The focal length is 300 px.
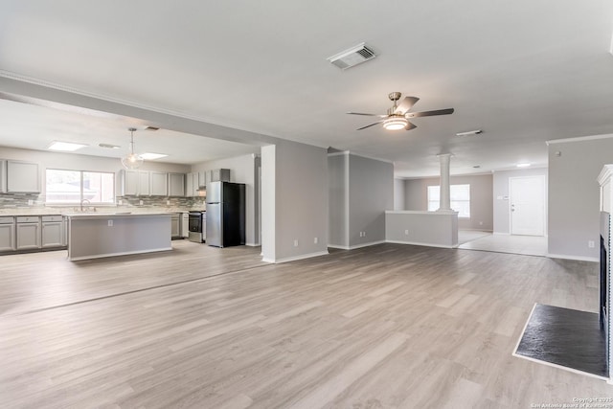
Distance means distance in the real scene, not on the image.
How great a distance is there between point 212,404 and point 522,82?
4.05 metres

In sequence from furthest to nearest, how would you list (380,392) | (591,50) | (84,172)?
(84,172)
(591,50)
(380,392)

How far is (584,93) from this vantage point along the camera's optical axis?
11.5ft

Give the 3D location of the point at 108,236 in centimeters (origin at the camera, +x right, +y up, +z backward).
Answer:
(-423, -68, -632)

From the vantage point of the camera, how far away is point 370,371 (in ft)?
6.57

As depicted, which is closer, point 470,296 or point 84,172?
point 470,296

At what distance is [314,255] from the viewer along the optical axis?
6.30 meters

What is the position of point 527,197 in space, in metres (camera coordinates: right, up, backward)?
(7.66, 0.23, -10.27)

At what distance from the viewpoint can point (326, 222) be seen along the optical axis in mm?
6645

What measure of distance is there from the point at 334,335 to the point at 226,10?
2629 millimetres

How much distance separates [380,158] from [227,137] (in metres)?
4.98

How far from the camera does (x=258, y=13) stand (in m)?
2.07

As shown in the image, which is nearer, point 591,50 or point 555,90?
point 591,50

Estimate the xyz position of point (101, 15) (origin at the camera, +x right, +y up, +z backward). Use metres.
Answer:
(-1.44, 1.32, -2.07)

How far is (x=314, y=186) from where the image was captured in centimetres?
637

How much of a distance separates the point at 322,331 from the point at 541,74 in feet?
10.9

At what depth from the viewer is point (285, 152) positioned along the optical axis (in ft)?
19.0

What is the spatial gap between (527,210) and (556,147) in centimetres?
525

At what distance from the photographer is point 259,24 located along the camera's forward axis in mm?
2191

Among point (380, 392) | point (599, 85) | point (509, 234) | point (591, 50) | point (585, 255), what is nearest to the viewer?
point (380, 392)

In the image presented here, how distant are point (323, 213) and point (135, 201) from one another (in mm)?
6311

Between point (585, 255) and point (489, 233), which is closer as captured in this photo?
point (585, 255)

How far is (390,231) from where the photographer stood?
8.79 meters
